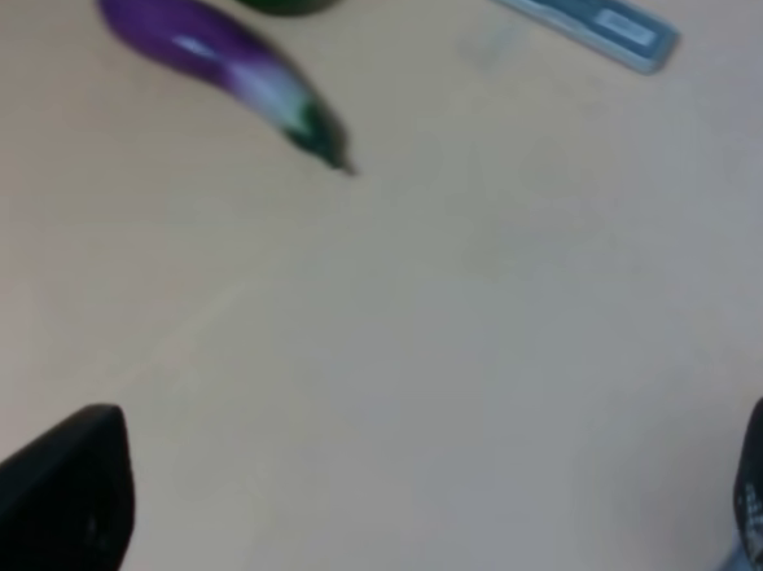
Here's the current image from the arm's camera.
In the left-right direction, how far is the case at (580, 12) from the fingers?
Right: 11 centimetres.
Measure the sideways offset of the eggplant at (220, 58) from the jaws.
Left: 11 centimetres.
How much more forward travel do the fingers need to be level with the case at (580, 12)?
40 centimetres.
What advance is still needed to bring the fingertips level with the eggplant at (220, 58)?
38 centimetres.
